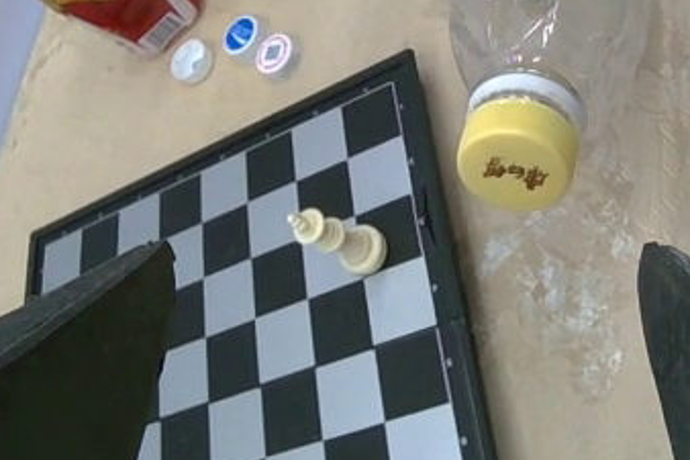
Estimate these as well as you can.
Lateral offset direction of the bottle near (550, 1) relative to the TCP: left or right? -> right
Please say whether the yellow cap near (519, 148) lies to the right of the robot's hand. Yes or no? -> yes
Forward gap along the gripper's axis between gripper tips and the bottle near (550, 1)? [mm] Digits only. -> 88
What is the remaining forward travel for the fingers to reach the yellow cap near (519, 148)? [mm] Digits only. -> 47
